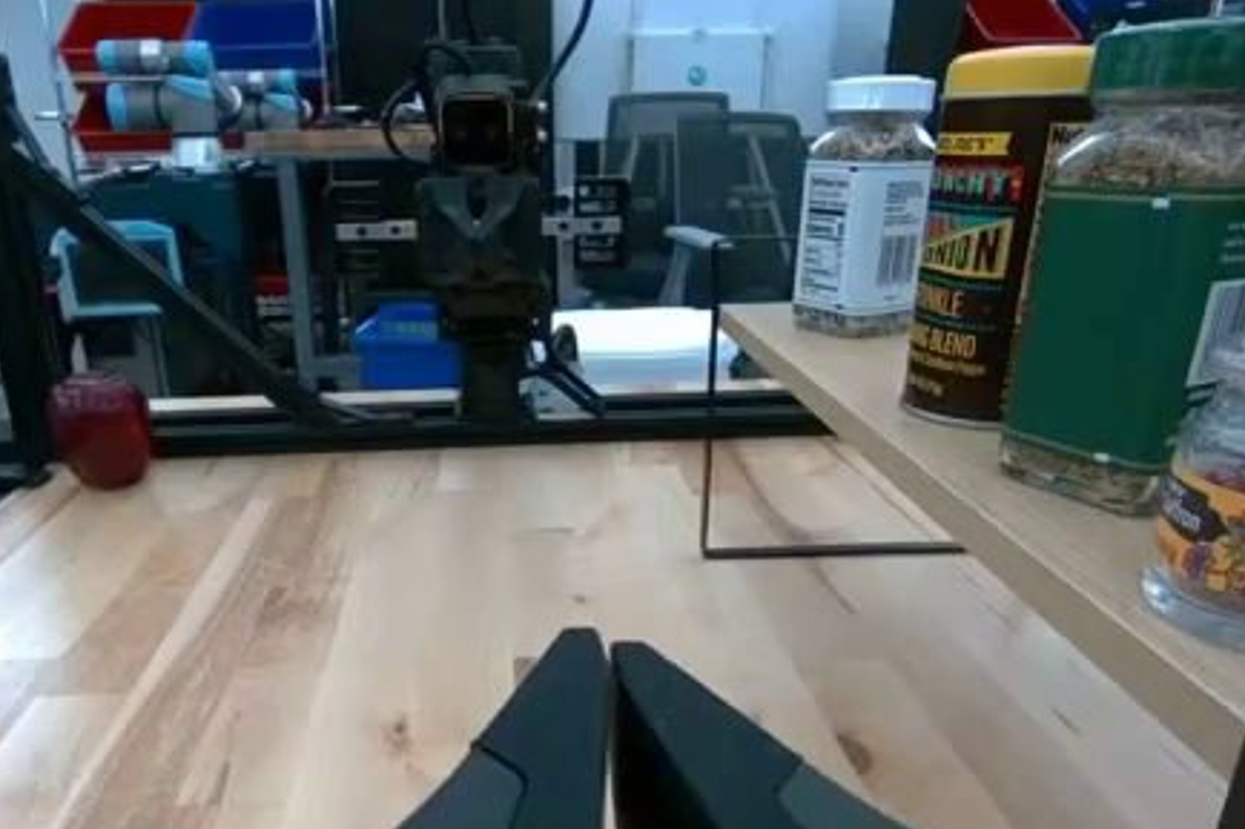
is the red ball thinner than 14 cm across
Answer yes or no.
yes
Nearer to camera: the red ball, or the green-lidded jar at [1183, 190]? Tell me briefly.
The green-lidded jar, I think.
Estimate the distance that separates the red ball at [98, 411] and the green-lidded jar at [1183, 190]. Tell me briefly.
Close to 64.3 cm.
